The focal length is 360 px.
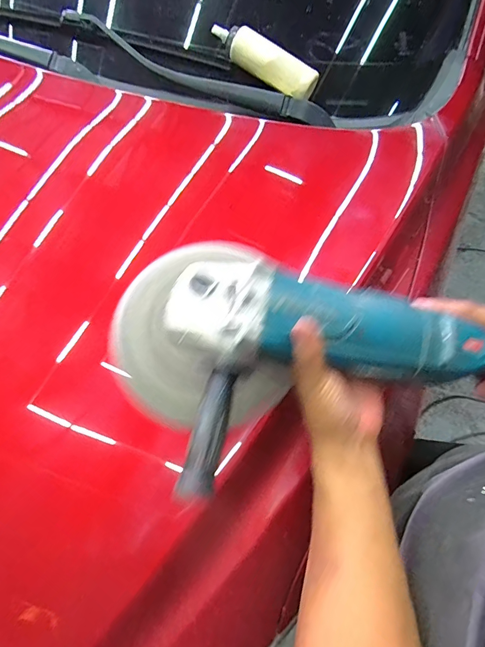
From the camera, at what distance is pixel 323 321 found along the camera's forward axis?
322 millimetres

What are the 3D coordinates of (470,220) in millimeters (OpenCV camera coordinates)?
(1106, -498, 1763)

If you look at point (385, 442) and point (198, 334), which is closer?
point (198, 334)

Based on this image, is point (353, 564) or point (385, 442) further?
point (385, 442)

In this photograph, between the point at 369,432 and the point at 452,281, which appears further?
the point at 452,281

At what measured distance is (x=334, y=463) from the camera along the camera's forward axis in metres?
0.326

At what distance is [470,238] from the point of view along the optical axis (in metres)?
1.736

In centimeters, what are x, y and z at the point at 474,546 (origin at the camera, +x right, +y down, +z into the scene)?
(17.8, 17.1, 27.9)

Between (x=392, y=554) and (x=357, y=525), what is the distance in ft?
0.112

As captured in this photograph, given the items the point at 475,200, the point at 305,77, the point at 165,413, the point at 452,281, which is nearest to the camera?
the point at 165,413

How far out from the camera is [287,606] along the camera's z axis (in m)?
0.446

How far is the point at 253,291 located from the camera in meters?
0.326

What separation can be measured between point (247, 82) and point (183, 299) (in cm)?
51.0

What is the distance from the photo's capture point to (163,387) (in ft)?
1.368

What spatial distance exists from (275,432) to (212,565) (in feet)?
0.563

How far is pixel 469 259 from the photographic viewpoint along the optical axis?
64.67 inches

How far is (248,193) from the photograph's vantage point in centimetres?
85.6

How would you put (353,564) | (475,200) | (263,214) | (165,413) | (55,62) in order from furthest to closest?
(475,200)
(263,214)
(55,62)
(165,413)
(353,564)

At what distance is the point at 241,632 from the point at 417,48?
36.91 inches

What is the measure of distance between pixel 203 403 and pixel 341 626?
0.651ft

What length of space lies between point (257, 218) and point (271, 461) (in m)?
0.616

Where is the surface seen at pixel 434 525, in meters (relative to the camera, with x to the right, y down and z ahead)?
(0.174, 0.183, 0.329)

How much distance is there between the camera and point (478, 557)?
0.889ft
